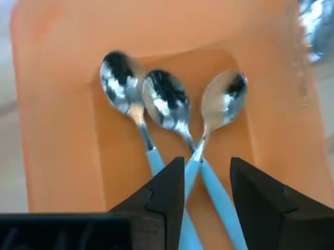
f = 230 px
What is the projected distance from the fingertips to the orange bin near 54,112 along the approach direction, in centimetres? ~5.0 cm
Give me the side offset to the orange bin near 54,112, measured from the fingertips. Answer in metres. 0.101 m left
